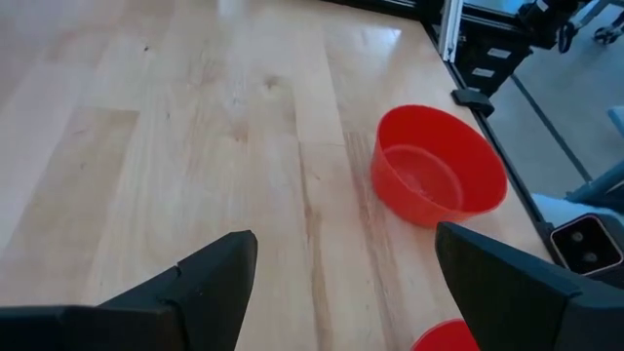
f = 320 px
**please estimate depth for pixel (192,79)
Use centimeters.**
about 31.2 cm

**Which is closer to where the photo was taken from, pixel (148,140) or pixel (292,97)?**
pixel (148,140)

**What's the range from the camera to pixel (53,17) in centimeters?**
about 31.6 cm

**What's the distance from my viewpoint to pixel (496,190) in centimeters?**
about 26.3 cm

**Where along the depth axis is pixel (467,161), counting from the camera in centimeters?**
about 30.0 cm

